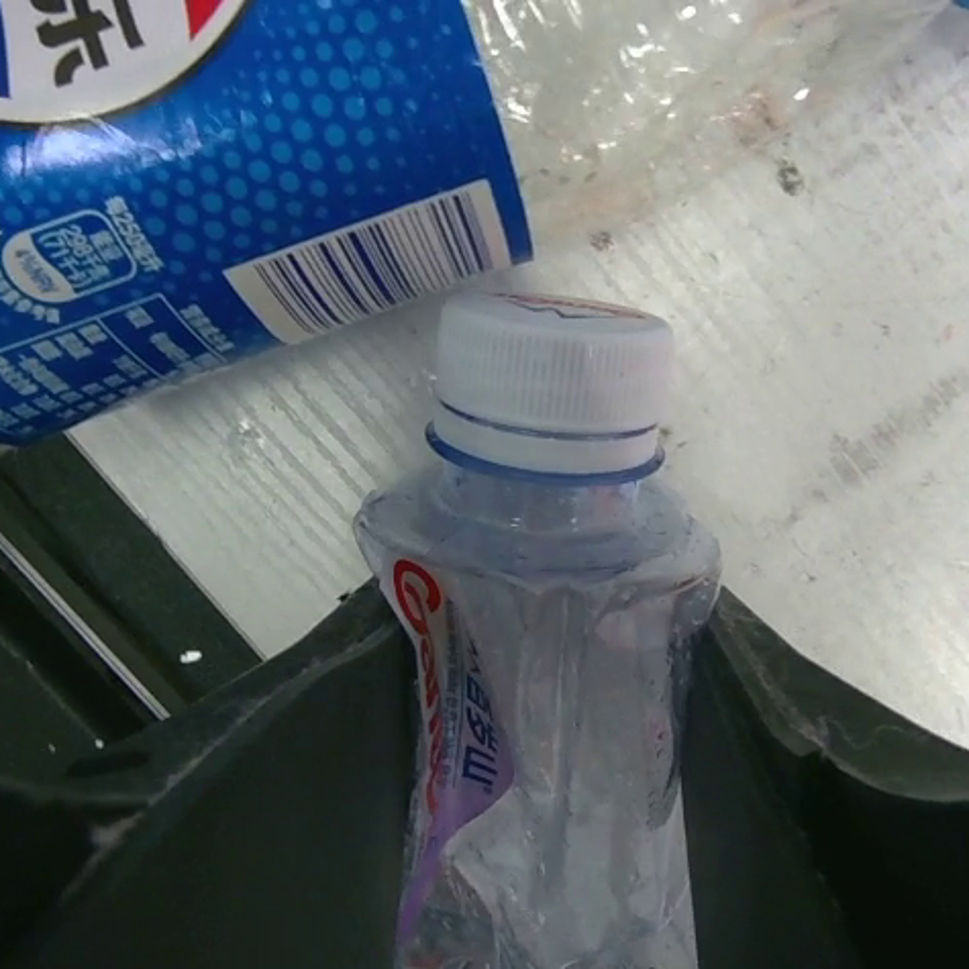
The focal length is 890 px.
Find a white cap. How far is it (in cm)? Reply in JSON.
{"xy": [551, 366], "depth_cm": 12.0}
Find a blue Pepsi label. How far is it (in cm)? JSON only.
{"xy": [100, 192], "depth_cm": 9.4}
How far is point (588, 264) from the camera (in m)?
0.154
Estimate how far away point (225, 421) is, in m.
0.155
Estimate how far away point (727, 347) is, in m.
0.157
